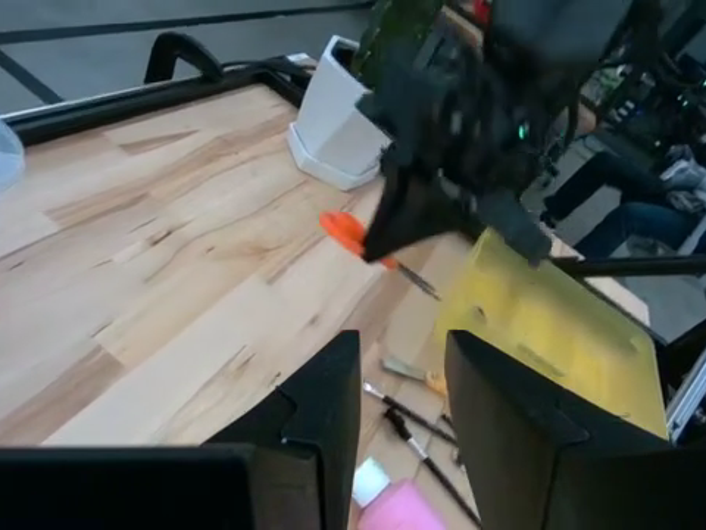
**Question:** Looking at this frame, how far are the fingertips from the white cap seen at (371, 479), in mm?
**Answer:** 256

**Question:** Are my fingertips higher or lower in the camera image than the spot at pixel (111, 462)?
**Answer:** higher

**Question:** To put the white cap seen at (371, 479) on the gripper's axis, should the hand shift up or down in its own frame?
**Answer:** down

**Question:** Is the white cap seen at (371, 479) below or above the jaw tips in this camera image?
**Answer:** below

